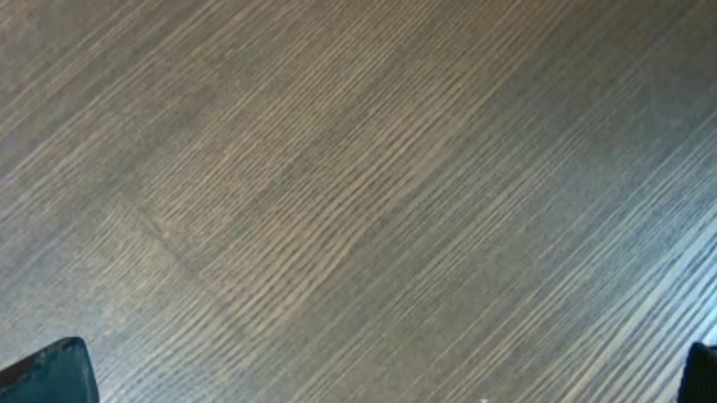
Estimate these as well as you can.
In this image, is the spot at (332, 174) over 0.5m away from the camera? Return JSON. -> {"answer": false}
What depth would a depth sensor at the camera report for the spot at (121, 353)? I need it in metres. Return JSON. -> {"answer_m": 0.299}
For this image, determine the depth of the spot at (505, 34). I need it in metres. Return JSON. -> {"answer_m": 0.304}
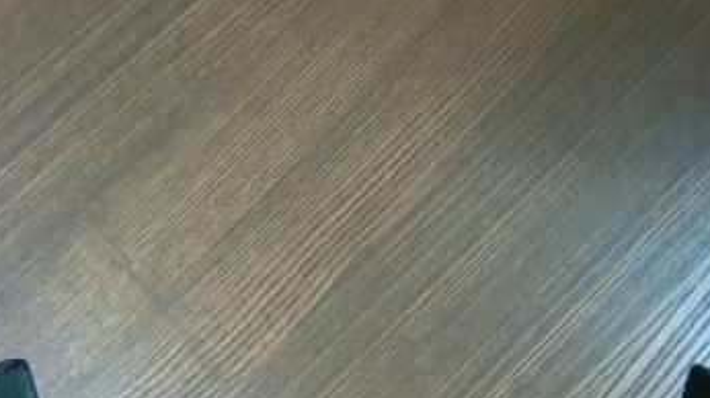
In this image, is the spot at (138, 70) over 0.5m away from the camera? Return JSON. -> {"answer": false}
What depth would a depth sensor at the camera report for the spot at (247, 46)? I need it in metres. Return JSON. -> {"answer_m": 0.313}
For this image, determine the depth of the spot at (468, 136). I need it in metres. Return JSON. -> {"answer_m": 0.307}
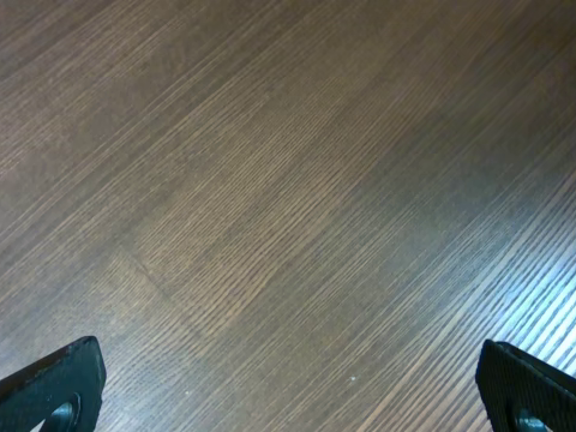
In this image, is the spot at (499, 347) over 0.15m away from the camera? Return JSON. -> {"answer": false}
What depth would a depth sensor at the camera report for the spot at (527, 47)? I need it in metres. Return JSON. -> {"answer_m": 0.330}
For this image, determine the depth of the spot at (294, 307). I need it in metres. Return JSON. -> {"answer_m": 0.293}
